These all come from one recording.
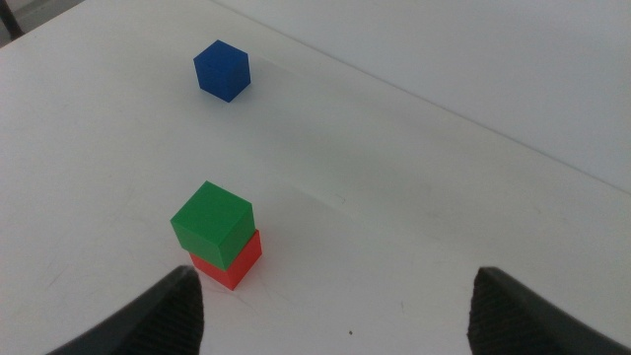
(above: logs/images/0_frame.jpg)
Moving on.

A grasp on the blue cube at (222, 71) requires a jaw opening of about 3 in.
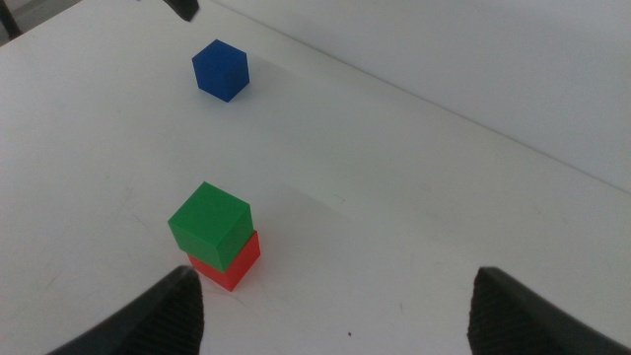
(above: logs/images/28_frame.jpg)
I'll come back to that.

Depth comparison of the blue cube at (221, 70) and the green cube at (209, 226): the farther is the blue cube.
